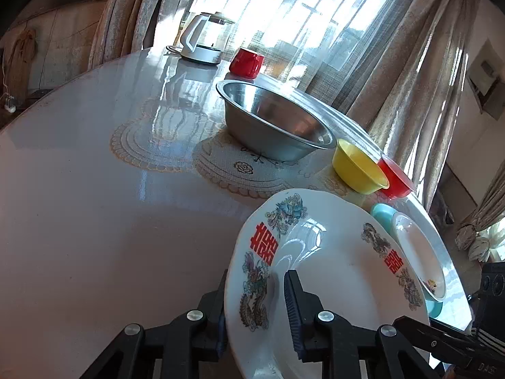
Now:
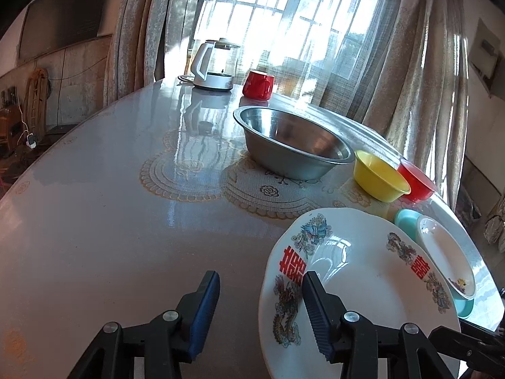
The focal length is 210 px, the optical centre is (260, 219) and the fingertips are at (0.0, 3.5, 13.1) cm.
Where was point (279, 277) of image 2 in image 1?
[249, 254]
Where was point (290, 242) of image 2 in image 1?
[264, 218]
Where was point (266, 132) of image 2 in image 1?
[247, 108]
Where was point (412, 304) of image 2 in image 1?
[383, 298]
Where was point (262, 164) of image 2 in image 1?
[239, 139]
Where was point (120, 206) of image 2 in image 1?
[87, 172]
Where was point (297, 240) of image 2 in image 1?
[271, 217]
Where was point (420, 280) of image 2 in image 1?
[393, 275]
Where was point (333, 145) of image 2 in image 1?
[315, 130]
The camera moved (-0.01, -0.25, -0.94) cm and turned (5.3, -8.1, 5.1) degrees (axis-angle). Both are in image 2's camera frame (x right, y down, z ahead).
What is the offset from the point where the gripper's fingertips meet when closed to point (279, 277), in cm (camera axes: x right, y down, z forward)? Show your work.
In image 1: (249, 254)
Lens distortion: small
Without the rotation = (249, 254) rotated by (-5.3, 8.1, -5.1) degrees = (283, 274)
Disparity in x = 283 - 279 = 4 px, too small to triangulate
Depth by eye: about 11.1 cm
Right of the camera = (x - centre x) * depth / focal length = (279 - 260) * 11.1 / 210 = 1.0 cm
Down from the camera = (y - centre y) * depth / focal length = (277 - 219) * 11.1 / 210 = 3.1 cm
From the fingertips = (right, down, depth) - fingertips = (1.0, 3.1, 11.1) - (0.0, 3.5, 13.1) = (1.0, -0.4, -2.0) cm
If I closed now, would that point be between the fingertips? yes
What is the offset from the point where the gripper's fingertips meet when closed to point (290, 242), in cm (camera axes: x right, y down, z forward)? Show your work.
In image 1: (264, 218)
Lens distortion: small
Without the rotation = (264, 218) rotated by (-5.3, 8.1, -5.1) degrees = (295, 236)
Disparity in y = 236 - 242 = -6 px, too small to triangulate
Depth by eye: about 13.1 cm
Right of the camera = (x - centre x) * depth / focal length = (290 - 260) * 13.1 / 210 = 1.9 cm
Down from the camera = (y - centre y) * depth / focal length = (242 - 219) * 13.1 / 210 = 1.4 cm
From the fingertips = (right, down, depth) - fingertips = (1.9, 1.4, 13.1) - (0.0, 3.5, 13.1) = (1.9, -2.1, 0.0) cm
If I closed now, would that point be between the fingertips? no
